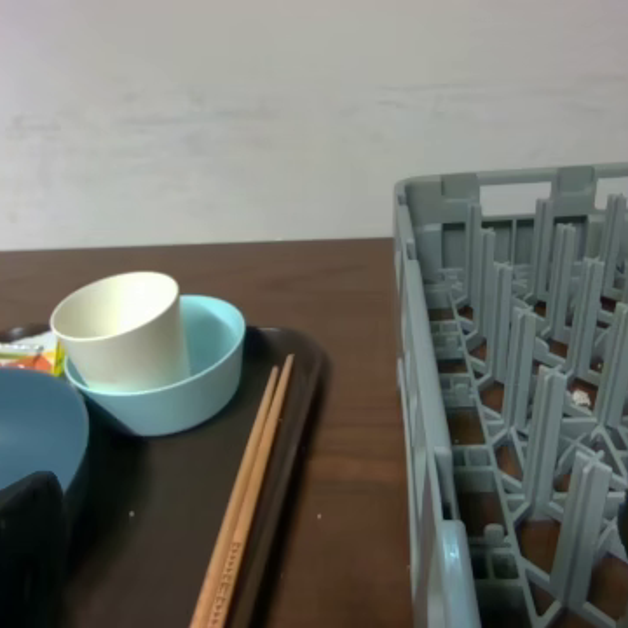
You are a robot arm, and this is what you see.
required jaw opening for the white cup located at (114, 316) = 7 centimetres
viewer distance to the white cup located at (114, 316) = 36 centimetres
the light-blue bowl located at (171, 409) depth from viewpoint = 35 centimetres
